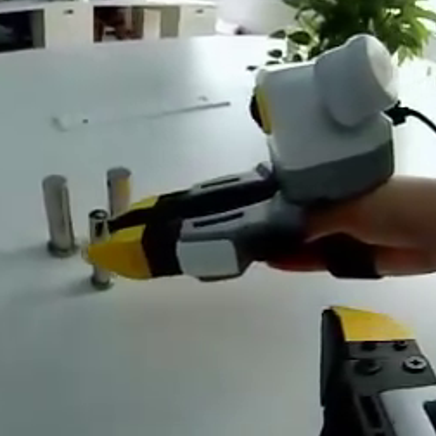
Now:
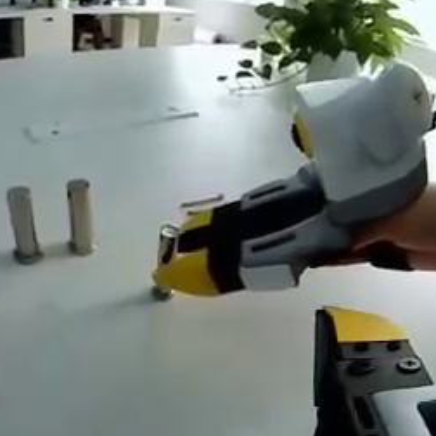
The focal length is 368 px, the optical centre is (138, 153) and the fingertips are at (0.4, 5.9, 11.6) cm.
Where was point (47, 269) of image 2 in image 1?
[81, 262]
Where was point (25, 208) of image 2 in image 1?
[60, 198]
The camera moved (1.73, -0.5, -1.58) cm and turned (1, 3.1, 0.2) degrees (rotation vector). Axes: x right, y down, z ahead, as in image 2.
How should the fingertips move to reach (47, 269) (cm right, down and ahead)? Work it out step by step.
Same point in image 1: (81, 262)
Lens distortion: too large to triangulate
Estimated depth ~ 28.6 cm
Right of the camera ~ -7.5 cm
Down from the camera ~ 9.5 cm
Offset = (right, down, depth) - fingertips = (-7.5, 9.5, 28.6) - (0.4, 5.9, 11.6) = (-7.9, 3.6, 17.0) cm
If I closed now, would that point be between the fingertips? no
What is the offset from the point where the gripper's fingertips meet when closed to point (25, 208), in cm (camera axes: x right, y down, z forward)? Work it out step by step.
Same point in image 1: (60, 198)
Lens distortion: too large to triangulate
Estimated depth ~ 27.2 cm
Right of the camera ~ -8.7 cm
Down from the camera ~ 4.2 cm
Offset = (right, down, depth) - fingertips = (-8.7, 4.2, 27.2) - (0.4, 5.9, 11.6) = (-9.1, -1.7, 15.6) cm
If I closed now, would that point be between the fingertips? no
